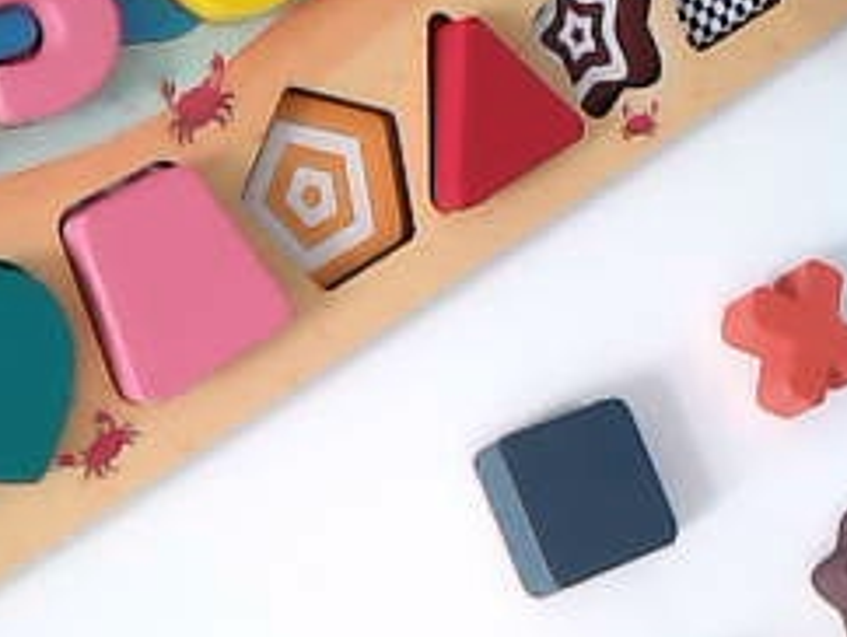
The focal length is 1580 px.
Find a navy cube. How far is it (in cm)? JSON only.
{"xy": [575, 488], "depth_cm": 30.6}
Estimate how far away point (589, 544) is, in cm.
30.5
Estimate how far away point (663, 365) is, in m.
0.335
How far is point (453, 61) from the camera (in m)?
0.300
